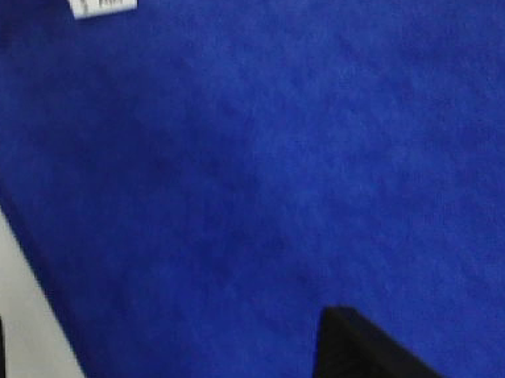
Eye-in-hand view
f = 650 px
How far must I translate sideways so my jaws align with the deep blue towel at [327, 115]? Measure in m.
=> right by 0.075 m
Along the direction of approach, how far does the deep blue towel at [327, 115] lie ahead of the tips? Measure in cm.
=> approximately 16.6 cm
